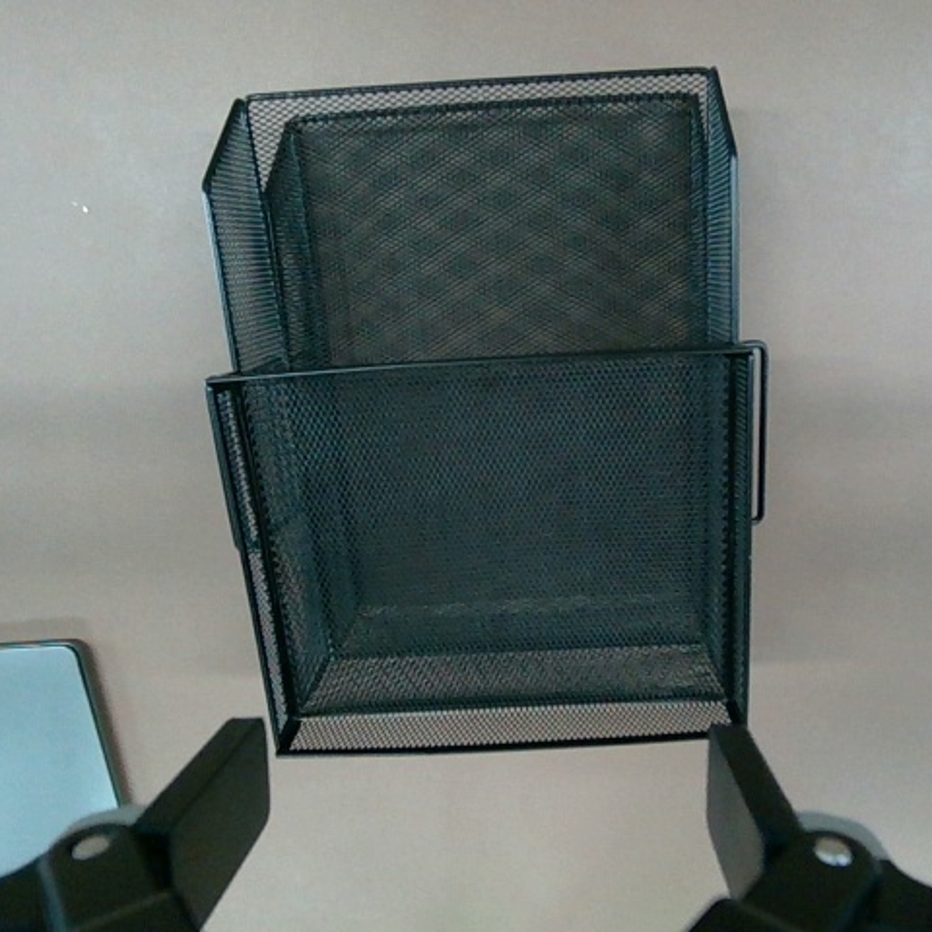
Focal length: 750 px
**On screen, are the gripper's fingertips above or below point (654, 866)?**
above

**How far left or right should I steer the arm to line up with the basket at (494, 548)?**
left 0.020 m

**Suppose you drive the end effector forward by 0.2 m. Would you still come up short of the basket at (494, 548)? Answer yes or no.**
yes

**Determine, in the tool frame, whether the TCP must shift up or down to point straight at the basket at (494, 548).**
down

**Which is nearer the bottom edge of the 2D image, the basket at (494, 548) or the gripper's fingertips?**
the gripper's fingertips

